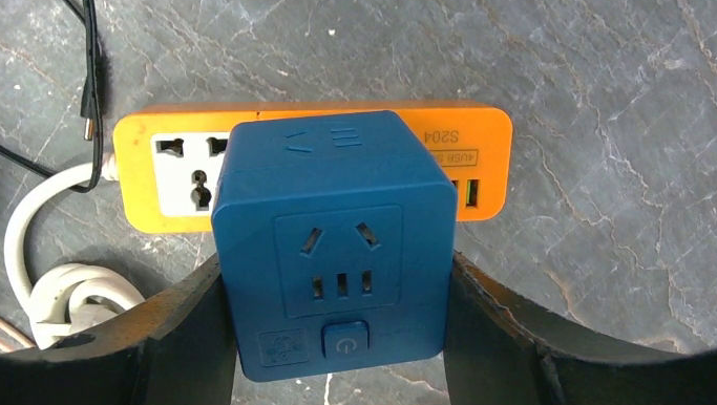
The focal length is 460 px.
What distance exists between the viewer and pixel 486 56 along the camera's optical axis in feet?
0.68

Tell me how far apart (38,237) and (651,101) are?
0.30 metres

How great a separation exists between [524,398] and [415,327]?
0.05m

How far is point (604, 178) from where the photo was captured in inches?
9.27

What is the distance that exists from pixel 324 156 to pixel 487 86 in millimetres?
121

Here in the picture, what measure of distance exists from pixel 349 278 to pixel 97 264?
16.0 cm

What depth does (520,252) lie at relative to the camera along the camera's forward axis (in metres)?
0.24

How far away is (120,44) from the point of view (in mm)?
186

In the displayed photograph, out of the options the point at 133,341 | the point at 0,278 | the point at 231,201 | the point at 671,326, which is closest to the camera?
the point at 133,341

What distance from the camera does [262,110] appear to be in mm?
177

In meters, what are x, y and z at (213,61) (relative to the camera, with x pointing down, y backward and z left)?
(-0.060, -0.193, 0.062)

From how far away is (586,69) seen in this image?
0.705 ft

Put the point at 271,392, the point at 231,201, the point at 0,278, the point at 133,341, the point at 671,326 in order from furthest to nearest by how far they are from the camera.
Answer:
1. the point at 671,326
2. the point at 271,392
3. the point at 0,278
4. the point at 231,201
5. the point at 133,341

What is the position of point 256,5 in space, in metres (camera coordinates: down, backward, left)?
(-0.082, -0.188, 0.042)

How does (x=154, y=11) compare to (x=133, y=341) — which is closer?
(x=133, y=341)

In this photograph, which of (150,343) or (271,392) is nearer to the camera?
(150,343)

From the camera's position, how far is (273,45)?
194 millimetres

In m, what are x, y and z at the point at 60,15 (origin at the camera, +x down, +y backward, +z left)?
(-0.076, -0.179, 0.121)

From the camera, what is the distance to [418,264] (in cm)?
11.7

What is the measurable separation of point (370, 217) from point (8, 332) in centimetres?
21.7

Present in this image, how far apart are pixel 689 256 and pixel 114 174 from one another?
0.30m

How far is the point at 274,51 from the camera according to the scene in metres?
0.20
